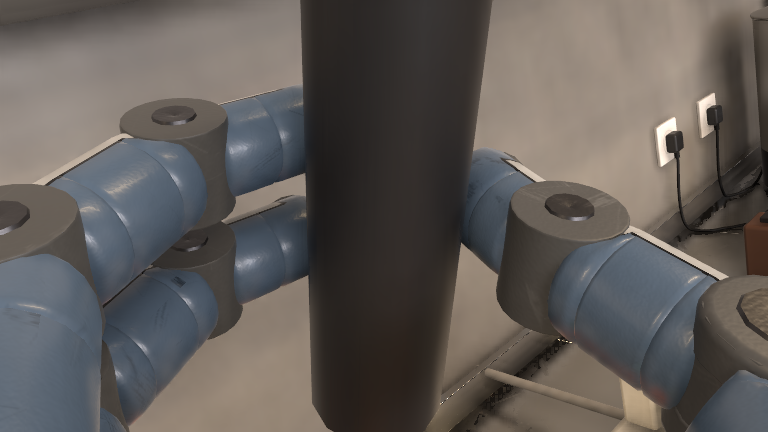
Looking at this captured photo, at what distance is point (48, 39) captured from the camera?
0.602 meters

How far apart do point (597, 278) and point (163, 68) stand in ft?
2.142

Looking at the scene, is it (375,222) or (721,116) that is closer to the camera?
(375,222)

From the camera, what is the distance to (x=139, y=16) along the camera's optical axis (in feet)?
2.146

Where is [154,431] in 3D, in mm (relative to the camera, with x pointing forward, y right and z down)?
(695, -239, 225)

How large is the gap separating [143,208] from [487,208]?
5.4cm

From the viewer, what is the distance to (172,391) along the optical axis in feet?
2.312

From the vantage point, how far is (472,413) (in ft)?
3.291

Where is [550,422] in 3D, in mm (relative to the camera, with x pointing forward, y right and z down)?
(941, 235, 291)

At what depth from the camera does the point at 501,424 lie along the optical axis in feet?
3.157

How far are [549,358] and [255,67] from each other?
26.55 inches

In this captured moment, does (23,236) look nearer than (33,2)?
Yes

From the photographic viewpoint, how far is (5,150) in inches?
23.03

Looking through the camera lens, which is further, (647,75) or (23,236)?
(647,75)

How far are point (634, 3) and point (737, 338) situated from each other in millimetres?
1343

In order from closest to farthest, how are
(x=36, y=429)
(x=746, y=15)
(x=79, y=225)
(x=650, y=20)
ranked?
(x=36, y=429)
(x=79, y=225)
(x=650, y=20)
(x=746, y=15)

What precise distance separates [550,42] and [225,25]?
1.963ft

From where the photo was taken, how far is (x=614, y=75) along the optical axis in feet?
4.087

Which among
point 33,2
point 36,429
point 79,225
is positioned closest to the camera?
point 36,429

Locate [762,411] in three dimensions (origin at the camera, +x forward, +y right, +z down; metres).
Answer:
(0.068, 0.039, 0.020)

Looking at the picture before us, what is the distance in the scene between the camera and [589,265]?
0.094 metres

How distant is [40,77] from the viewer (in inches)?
23.60

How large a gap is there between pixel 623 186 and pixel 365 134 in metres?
1.291
